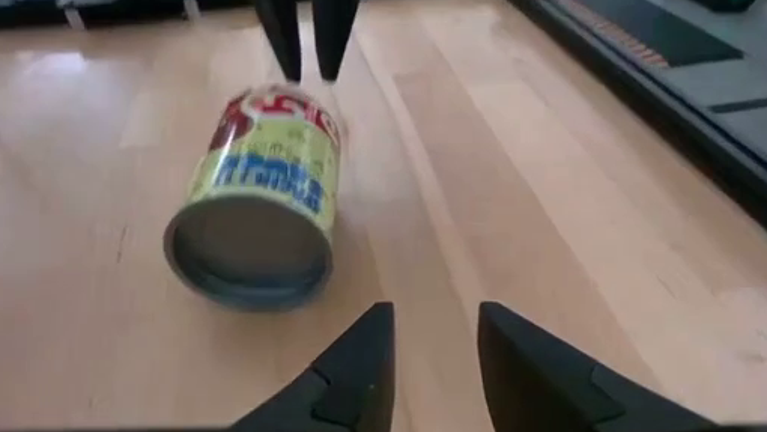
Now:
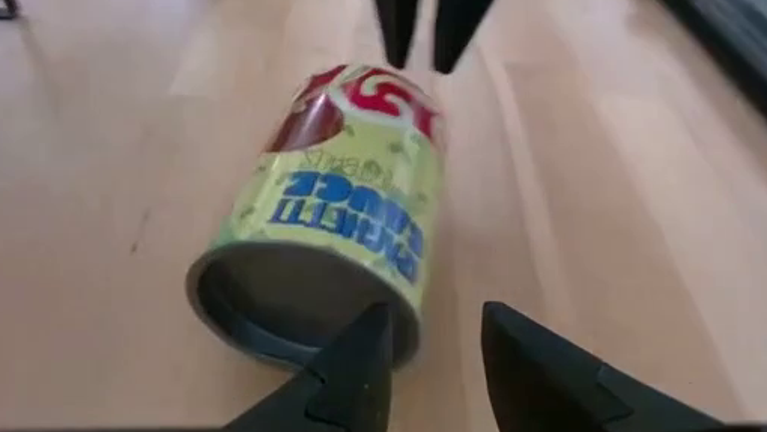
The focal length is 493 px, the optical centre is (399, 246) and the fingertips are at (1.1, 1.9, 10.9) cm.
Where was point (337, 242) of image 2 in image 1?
[259, 191]
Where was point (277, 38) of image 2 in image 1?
[202, 90]
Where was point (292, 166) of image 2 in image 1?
[223, 153]
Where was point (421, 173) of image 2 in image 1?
[315, 149]
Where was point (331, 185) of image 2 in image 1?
[250, 160]
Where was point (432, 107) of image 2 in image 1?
[322, 107]
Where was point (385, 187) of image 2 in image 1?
[288, 157]
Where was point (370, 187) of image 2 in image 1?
[277, 158]
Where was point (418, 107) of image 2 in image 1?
[310, 107]
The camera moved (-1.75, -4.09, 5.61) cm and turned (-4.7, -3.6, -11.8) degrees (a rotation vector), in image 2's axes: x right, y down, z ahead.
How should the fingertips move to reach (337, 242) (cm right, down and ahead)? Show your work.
In image 1: (259, 191)
Lens distortion: small
Corrected for the turn = (259, 191) rotated by (4.7, 3.6, 11.8) degrees = (308, 127)
Parallax in y = 127 − 242 = -115 px
Pixels from centre = 127 − 246 = -119 px
Depth = (focal length × move down − pixels from centre × move ahead) ÷ parallax = (493 × (-4.09) − (-119) × 5.61) ÷ (-115) = (-2016.37 − (-667.59)) ÷ (-115) = -1348.78 ÷ (-115) = 11.7 cm
Right of the camera = (x − centre x) × depth ÷ focal length = (337 − 399) × 11.7 ÷ 493 = -1.5 cm
Down from the camera = (y − centre y) × depth ÷ focal length = (242 − 246) × 11.7 ÷ 493 = -0.1 cm
From the fingertips = (right, down, depth) − fingertips = (-1.5, -0.1, 11.7) − (1.1, 1.9, 10.9) = (-2.6, -2.0, 0.8) cm
Is that point where the fingertips would close? maybe
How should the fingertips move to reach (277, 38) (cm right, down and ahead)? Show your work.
In image 1: (202, 90)
Lens distortion: small
Corrected for the turn = (202, 90) rotated by (4.7, 3.6, 11.8) degrees = (271, 14)
Parallax in y = 14 − 38 = -24 px
Pixels from centre = 14 − 246 = -232 px
Depth = (focal length × move down − pixels from centre × move ahead) ÷ parallax = (493 × (-4.09) − (-232) × 5.61) ÷ (-24) = (-2016.37 − (-1301.52)) ÷ (-24) = -714.85 ÷ (-24) = 29.8 cm
Right of the camera ≈ -7.5 cm
Down from the camera ≈ -12.7 cm
From the fingertips = (right, down, depth) − fingertips = (-7.5, -12.7, 29.8) − (1.1, 1.9, 10.9) = (-8.6, -14.6, 18.9) cm
Is that point where the fingertips would close? no
